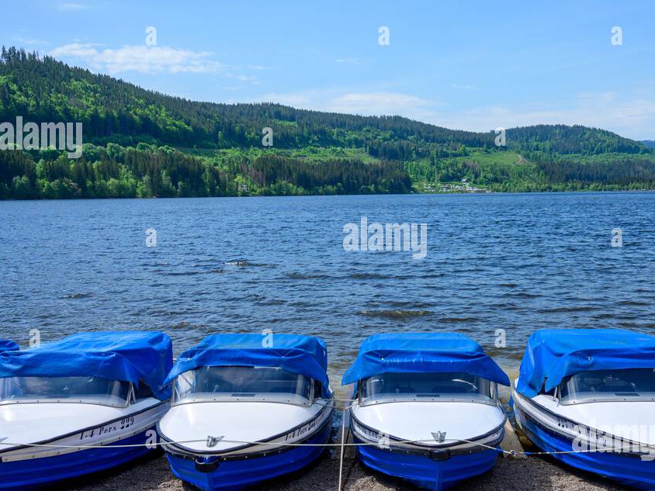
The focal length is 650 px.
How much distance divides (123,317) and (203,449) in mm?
23403

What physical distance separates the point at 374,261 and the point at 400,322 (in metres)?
23.4

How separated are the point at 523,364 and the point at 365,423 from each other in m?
5.31

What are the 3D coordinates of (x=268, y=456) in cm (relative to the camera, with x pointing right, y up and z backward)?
(-109, -389, -1198)

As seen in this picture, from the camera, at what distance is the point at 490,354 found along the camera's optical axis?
957 inches

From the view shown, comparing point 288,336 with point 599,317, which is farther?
point 599,317

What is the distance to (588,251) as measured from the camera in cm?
5759

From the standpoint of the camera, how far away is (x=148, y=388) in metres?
14.6

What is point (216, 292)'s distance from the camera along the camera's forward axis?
40125mm

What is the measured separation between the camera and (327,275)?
4632 centimetres

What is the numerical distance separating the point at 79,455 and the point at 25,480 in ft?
3.07

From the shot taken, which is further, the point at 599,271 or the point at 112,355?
the point at 599,271

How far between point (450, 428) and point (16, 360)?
8817 mm

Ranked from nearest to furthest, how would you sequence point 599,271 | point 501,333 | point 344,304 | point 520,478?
1. point 520,478
2. point 501,333
3. point 344,304
4. point 599,271

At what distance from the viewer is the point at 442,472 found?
11339 millimetres

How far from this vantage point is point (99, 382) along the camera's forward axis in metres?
13.9

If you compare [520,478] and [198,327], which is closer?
[520,478]

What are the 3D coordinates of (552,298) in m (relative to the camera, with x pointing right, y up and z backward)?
(12.65, -2.96, -35.55)

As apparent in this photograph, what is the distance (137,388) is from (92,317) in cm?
2096

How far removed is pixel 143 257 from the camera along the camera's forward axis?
5923 centimetres

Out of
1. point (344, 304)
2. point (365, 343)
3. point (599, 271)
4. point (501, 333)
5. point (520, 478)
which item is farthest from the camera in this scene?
point (599, 271)

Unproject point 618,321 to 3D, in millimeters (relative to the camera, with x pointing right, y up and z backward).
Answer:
(13573, -3549, -29282)

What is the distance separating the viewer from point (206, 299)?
37.8m
